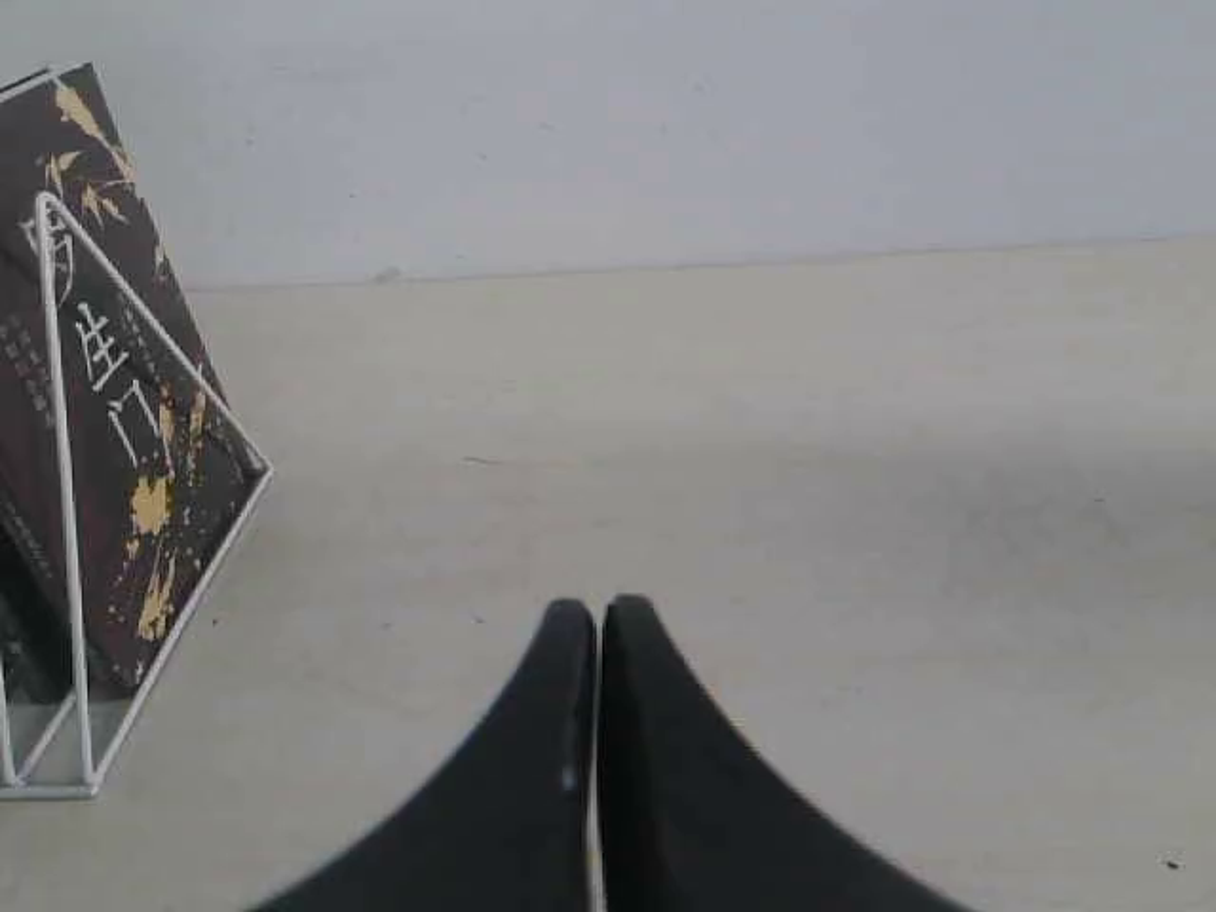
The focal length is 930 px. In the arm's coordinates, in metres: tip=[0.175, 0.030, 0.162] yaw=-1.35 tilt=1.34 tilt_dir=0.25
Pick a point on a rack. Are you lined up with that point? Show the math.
Rack: pixel (75, 551)
Going straight down, the gripper lands: below the picture
Gap right in the picture ≈ -0.197 m
Gap up in the picture ≈ 0.169 m
Picture right, in the arm's axes = (cos(yaw), sin(yaw)) = (cos(-1.35), sin(-1.35)) = (0.219, -0.976)
Picture up, in the arm's axes = (-sin(yaw), cos(yaw)) = (0.976, 0.219)
Move = gap right × picture right + gap up × picture up = -0.197 × (0.219, -0.976) + 0.169 × (0.976, 0.219) = (0.122, 0.229) m
Goal = tip + move = (0.175, 0.030) + (0.122, 0.229) = (0.297, 0.259) m
Length of the move = √(0.122² + 0.229²) = 0.259 m
Lined up (within 0.02 m)? 0.259 ≥ 0.02, so no
